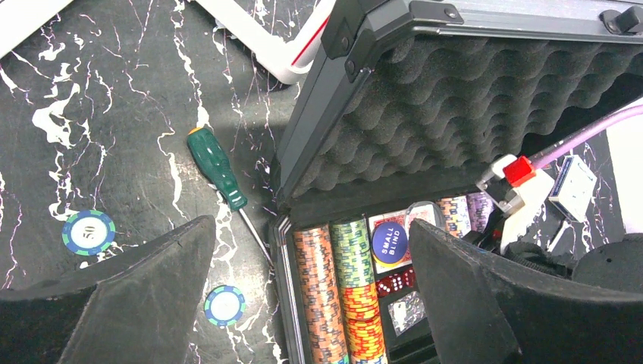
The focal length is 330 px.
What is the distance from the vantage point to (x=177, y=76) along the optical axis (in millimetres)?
327

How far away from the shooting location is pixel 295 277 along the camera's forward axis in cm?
31.5

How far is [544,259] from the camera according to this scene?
269 mm

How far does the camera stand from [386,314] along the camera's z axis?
39.1cm

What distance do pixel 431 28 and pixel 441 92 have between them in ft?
0.327

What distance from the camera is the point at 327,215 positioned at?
322 mm

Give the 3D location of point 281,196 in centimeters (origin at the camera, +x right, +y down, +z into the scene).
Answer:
(-2.9, 1.0, 27.7)

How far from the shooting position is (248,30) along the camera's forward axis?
335 millimetres

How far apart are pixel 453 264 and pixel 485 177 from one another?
19.5 cm

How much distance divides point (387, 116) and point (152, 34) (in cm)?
25.1

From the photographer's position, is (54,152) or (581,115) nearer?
(54,152)

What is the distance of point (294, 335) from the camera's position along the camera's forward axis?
307 mm

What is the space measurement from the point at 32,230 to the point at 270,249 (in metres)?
0.205

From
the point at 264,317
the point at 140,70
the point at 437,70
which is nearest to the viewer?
the point at 437,70

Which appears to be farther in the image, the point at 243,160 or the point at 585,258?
the point at 243,160

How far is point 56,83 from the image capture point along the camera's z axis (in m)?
0.288

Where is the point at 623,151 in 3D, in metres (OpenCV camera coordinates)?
(0.603, -0.066, 0.633)

